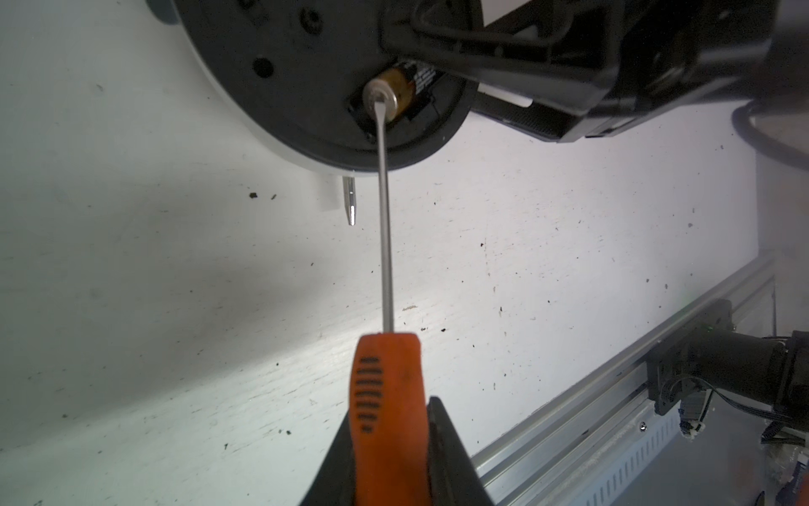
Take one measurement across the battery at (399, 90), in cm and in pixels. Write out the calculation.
Actual size ≈ 1.5 cm
Endpoints: (383, 72), (412, 103)
Size in the image = √((412 - 383)² + (103 - 72)²) = 42 px
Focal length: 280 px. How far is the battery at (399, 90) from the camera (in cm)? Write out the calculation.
Depth = focal length × actual size / size in the image = 280 × 1.5 / 42 = 10.0 cm
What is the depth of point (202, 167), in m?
0.129
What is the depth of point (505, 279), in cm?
21.4
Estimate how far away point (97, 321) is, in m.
0.116
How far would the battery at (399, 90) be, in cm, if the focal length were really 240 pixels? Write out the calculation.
Depth = focal length × actual size / size in the image = 240 × 1.5 / 42 = 8.6 cm
